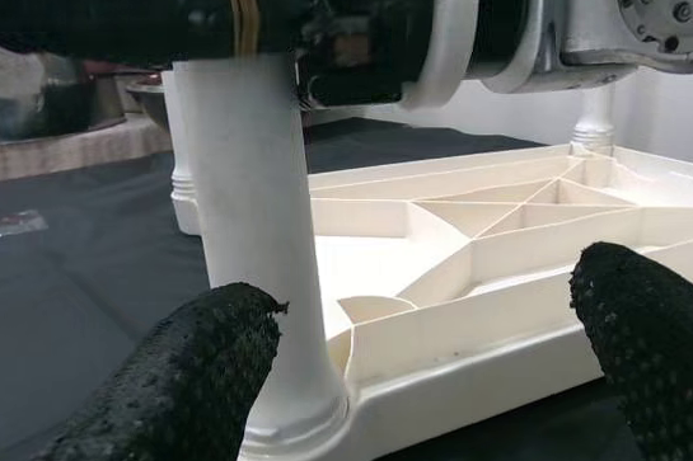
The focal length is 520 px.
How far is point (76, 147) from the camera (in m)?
0.885
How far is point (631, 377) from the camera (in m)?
0.079
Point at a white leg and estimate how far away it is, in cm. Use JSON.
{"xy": [593, 131], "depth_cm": 56.7}
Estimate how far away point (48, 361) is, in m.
0.264
